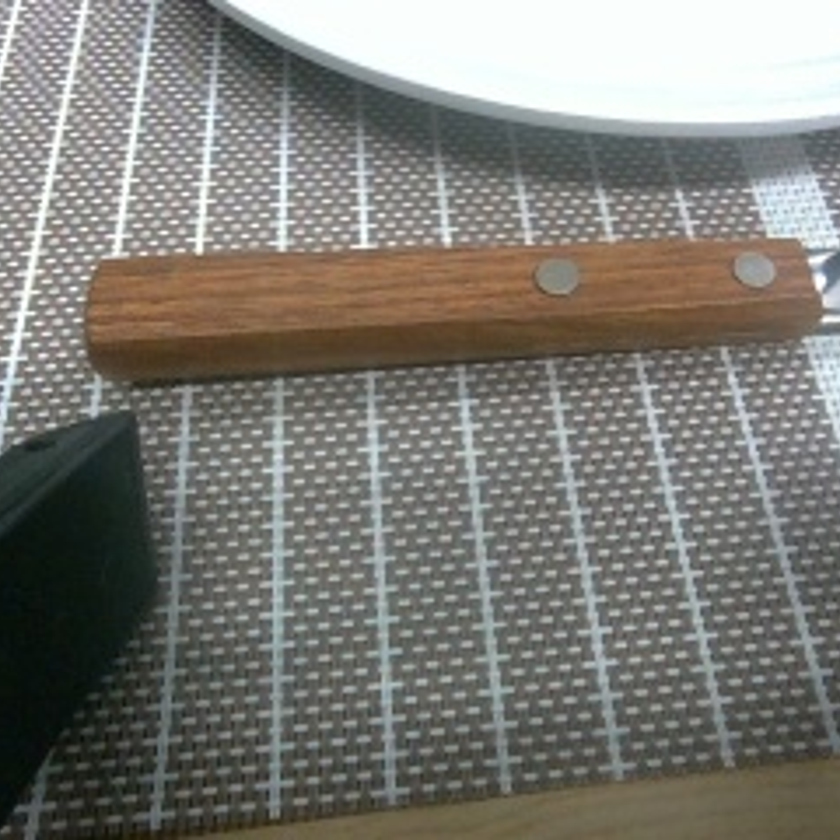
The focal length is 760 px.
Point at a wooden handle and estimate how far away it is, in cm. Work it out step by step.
Position in the image: (208, 316)
Edge pixels: (85, 321), (813, 294)
Apparent size = √((813 − 85)² + (321 − 294)²) = 729 px
True size ≈ 9.7 cm
Depth = focal length × true size ÷ apparent size = 760 × 9.7 ÷ 729 = 10.1 cm
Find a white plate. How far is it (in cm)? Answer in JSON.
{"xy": [701, 68], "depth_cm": 13.0}
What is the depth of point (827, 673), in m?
0.091
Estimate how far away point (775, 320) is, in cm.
10.4
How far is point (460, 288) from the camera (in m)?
0.100
